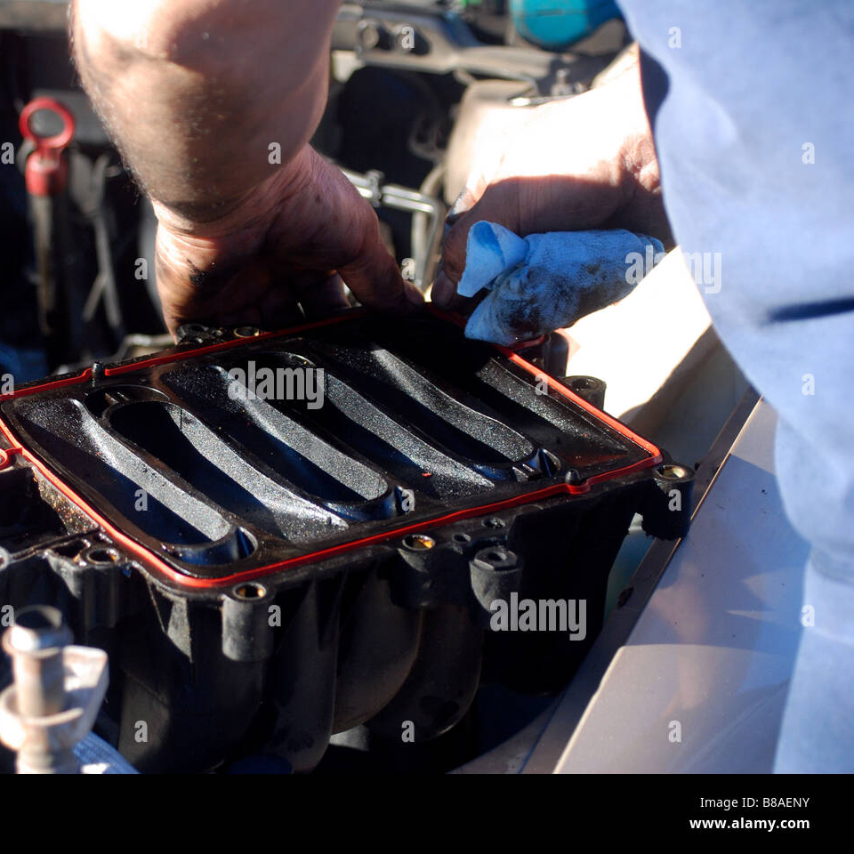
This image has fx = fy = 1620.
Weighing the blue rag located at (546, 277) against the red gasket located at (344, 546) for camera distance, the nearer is the red gasket.
